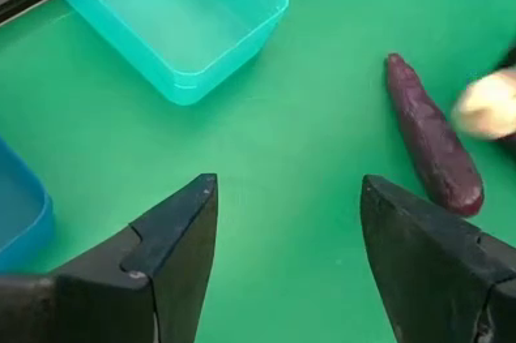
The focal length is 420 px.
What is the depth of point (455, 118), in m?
0.406
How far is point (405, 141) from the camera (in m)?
0.376
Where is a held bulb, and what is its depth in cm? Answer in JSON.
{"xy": [498, 99], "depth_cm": 27.0}
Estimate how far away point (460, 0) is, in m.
0.481
